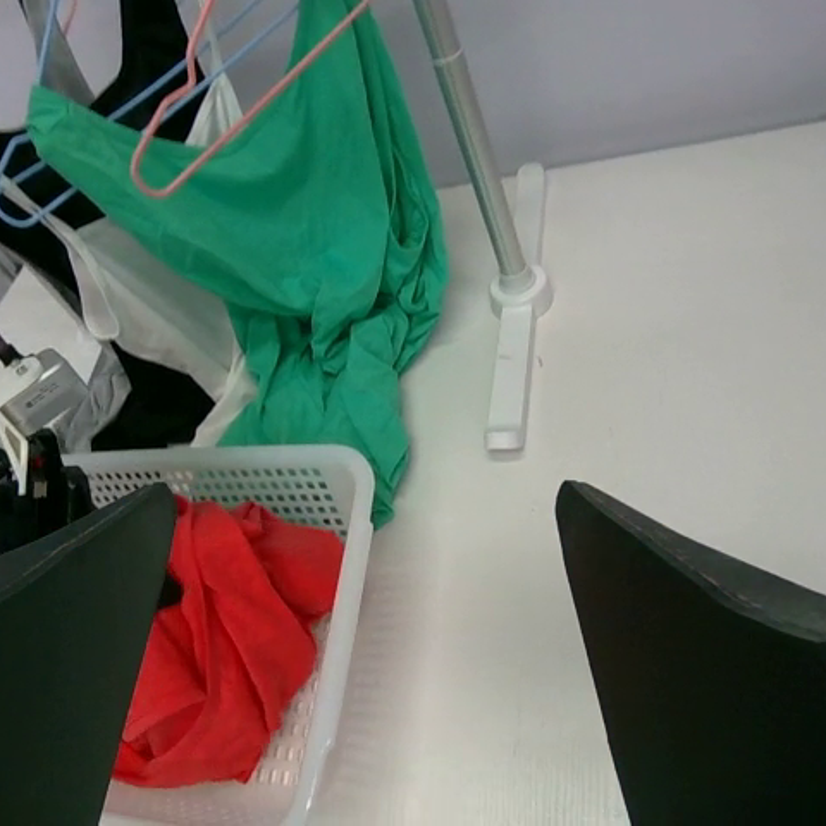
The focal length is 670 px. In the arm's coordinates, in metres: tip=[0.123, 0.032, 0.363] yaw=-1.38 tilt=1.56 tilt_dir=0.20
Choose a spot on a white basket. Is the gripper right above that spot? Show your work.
White basket: at (315, 486)
Going straight down, the gripper lands at: (550, 788)
Error right in the picture ≈ -0.136 m
Error up in the picture ≈ 0.203 m
Picture right, in the arm's axes = (cos(yaw), sin(yaw)) = (cos(-1.38), sin(-1.38)) = (0.190, -0.982)
Picture up, in the arm's axes = (-sin(yaw), cos(yaw)) = (0.982, 0.190)
Move = error right × picture right + error up × picture up = -0.136 × (0.190, -0.982) + 0.203 × (0.982, 0.190) = (0.174, 0.172) m
Target = tip + move = (0.123, 0.032) + (0.174, 0.172) = (0.297, 0.204) m
Distance to move = √(0.174² + 0.172²) = 0.245 m
Lined up (within 0.02 m)? 0.245 ≥ 0.02, so no
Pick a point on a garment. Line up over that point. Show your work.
Garment: at (231, 653)
Going straight down, the gripper lands at: (550, 788)
Error right in the picture ≈ -0.181 m
Error up in the picture ≈ 0.074 m
Picture right, in the arm's axes = (cos(yaw), sin(yaw)) = (cos(-1.38), sin(-1.38)) = (0.190, -0.982)
Picture up, in the arm's axes = (-sin(yaw), cos(yaw)) = (0.982, 0.190)
Move = error right × picture right + error up × picture up = -0.181 × (0.190, -0.982) + 0.074 × (0.982, 0.190) = (0.038, 0.192) m
Target = tip + move = (0.123, 0.032) + (0.038, 0.192) = (0.161, 0.224) m
Distance to move = √(0.038² + 0.192²) = 0.196 m
Already lined up (within 0.02 m)? 0.196 ≥ 0.02, so no
